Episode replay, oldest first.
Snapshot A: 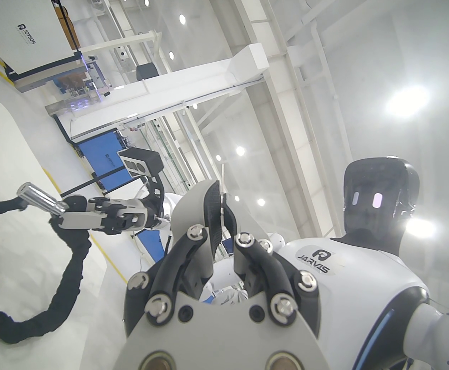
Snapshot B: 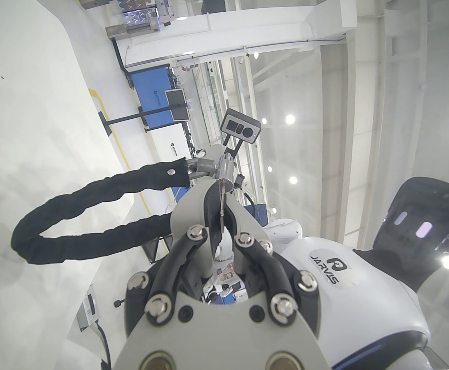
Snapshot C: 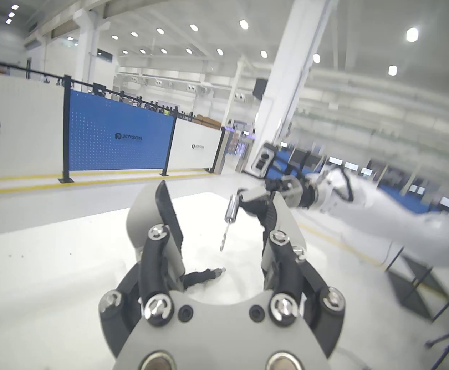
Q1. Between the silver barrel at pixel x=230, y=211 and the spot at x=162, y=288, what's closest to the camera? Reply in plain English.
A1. Going with the spot at x=162, y=288.

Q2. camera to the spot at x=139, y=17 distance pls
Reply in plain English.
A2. Depth: 4.70 metres.

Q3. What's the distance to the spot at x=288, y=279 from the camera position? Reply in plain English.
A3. Close to 0.07 metres.

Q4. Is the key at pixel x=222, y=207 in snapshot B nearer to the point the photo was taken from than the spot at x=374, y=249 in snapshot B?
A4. yes

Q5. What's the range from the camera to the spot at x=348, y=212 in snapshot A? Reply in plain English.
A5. It's about 0.47 metres away.

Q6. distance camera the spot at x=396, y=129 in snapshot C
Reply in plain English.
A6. Approximately 4.12 metres.

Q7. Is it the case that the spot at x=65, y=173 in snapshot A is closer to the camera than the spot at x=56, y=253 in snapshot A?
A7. no

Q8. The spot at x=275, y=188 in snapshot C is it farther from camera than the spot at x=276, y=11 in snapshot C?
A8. no

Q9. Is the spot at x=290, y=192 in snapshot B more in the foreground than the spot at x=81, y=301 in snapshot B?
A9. no

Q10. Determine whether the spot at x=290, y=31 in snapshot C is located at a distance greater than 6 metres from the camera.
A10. no

